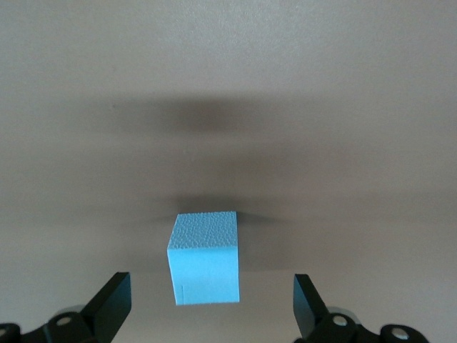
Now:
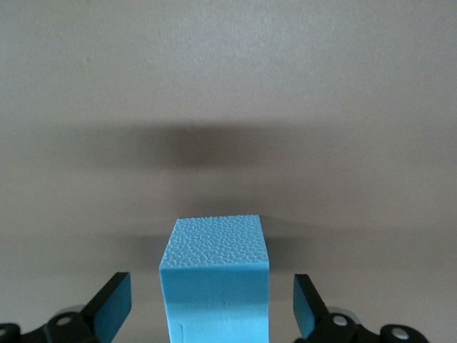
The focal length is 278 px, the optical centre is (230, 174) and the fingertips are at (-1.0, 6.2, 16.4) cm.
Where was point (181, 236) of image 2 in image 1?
[181, 227]
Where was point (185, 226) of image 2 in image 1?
[183, 220]
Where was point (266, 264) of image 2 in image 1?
[236, 248]
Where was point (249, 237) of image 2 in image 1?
[227, 228]
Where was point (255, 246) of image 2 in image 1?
[230, 235]
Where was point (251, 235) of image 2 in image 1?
[229, 227]
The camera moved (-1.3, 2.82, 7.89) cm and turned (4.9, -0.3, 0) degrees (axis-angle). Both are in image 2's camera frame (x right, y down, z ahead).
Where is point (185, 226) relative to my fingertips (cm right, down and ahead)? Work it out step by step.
Same point in image 1: (183, 220)
Lens distortion: small, but the point shifts too little to triangulate reliably
Depth ≈ 19.0 cm
Right of the camera = (x - centre x) * depth / focal length = (185 - 230) * 19.0 / 278 = -3.1 cm
Down from the camera = (y - centre y) * depth / focal length = (226 - 174) * 19.0 / 278 = 3.6 cm
Offset = (right, down, depth) - fingertips = (-3.1, 3.6, 19.0) - (-1.0, 6.2, 16.4) = (-2.1, -2.6, 2.6) cm
Between the fingers? no
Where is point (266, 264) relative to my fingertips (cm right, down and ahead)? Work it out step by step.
Same point in image 1: (236, 248)
Lens distortion: small
Corrected for the turn = (236, 248) rotated by (-4.9, 0.3, 0) degrees = (238, 274)
Parallax in x = 238 - 266 = -28 px
Pixels from centre = 238 - 230 = 8 px
Depth = (focal length * move right - pixels from centre * move ahead) / parallax = (278 * (-1.3) - 8 * 7.89) / (-28) = (-361.4 - 63.12) / (-28) = -424.52 / (-28) = 15.2 cm
Right of the camera = (x - centre x) * depth / focal length = (266 - 230) * 15.2 / 278 = 2.0 cm
Down from the camera = (y - centre y) * depth / focal length = (264 - 174) * 15.2 / 278 = 4.9 cm
Offset = (right, down, depth) - fingertips = (2.0, 4.9, 15.2) - (-1.0, 6.2, 16.4) = (3.0, -1.3, -1.2) cm
Between the fingers? maybe
